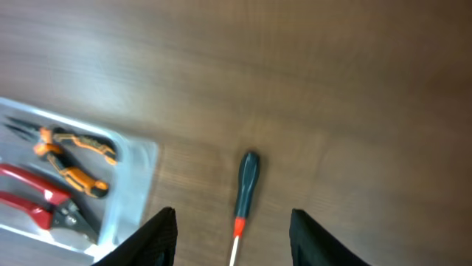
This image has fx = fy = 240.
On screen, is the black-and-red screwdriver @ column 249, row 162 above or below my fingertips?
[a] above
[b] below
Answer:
[a]
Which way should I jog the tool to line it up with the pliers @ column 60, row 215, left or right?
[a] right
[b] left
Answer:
[b]
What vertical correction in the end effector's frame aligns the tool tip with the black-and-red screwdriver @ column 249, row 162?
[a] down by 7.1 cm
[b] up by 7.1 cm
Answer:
[a]
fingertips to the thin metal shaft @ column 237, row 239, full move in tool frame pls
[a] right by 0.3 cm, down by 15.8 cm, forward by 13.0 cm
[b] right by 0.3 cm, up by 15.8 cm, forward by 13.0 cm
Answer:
[a]
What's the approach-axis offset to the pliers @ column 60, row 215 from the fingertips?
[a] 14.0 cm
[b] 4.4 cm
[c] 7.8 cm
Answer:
[a]
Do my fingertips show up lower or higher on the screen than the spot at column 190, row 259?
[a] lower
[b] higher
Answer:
[b]
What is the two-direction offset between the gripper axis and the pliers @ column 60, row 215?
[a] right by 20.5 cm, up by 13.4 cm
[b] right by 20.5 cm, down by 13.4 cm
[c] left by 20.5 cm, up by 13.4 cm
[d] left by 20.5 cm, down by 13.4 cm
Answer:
[d]
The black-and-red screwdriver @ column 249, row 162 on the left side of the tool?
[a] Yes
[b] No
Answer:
[b]
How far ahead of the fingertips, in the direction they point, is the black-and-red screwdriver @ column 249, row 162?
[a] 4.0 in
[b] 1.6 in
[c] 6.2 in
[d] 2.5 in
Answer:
[c]
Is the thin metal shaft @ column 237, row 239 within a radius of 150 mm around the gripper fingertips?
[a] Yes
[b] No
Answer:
[b]
